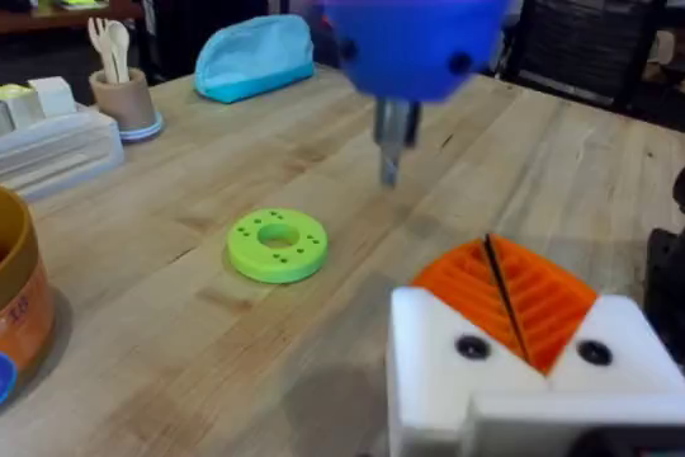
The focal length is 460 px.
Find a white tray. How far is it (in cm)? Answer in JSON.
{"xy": [37, 133], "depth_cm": 44.9}
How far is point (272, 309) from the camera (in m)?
0.372
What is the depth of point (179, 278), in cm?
38.7
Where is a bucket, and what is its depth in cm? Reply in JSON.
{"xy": [13, 286], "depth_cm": 25.5}
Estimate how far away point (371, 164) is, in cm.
58.3
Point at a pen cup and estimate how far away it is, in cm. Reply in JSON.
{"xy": [127, 98], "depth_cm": 52.6}
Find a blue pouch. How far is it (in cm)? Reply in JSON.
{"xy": [253, 57], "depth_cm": 69.1}
